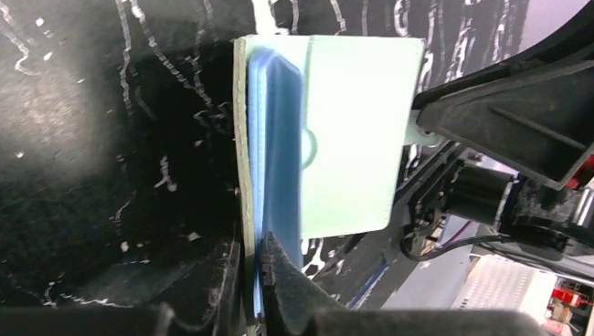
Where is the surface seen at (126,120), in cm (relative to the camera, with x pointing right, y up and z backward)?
(-5.9, 1.6, -13.3)

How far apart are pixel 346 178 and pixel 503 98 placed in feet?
0.297

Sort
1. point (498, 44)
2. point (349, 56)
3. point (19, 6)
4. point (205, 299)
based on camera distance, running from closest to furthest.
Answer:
point (205, 299) < point (19, 6) < point (349, 56) < point (498, 44)

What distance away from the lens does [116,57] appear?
0.125 meters

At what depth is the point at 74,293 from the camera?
5.17 inches

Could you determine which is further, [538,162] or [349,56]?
[538,162]

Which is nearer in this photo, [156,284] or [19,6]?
[19,6]

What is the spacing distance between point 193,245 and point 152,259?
0.86 inches

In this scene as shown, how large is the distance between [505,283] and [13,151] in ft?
2.811

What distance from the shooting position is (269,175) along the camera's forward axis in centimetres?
13.2

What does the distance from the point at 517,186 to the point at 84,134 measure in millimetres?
435

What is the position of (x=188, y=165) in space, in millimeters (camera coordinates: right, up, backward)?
(-45, 1, -161)

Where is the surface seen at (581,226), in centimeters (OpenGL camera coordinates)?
(25.7, -5.4, -38.2)

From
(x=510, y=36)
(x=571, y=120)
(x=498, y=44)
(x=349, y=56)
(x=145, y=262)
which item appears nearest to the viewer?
(x=145, y=262)

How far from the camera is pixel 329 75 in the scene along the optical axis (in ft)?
0.596

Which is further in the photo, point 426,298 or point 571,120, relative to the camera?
point 426,298

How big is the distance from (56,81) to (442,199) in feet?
1.382

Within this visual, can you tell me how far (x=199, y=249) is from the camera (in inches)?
7.03

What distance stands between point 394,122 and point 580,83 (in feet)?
0.295

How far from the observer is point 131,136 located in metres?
0.135

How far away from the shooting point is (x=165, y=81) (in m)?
0.142

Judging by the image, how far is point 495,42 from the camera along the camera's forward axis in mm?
496

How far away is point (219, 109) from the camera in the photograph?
16.7 centimetres
